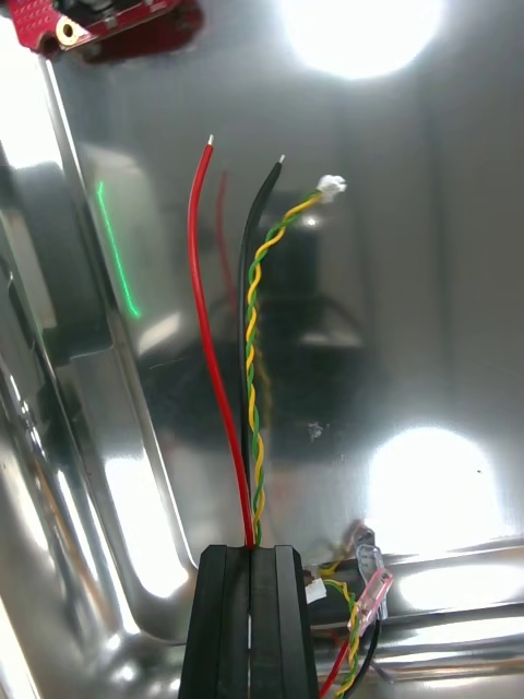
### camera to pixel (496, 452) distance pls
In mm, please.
It's roughly 131 millimeters from the lens.

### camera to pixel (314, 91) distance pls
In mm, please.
It's roughly 111 millimeters from the lens.

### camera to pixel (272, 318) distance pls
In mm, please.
It's roughly 126 millimeters from the lens.

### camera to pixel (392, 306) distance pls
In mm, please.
It's roughly 123 millimeters from the lens.

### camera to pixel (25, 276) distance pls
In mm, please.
It's roughly 127 millimeters from the lens.

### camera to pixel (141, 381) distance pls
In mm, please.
It's roughly 134 millimeters from the lens.

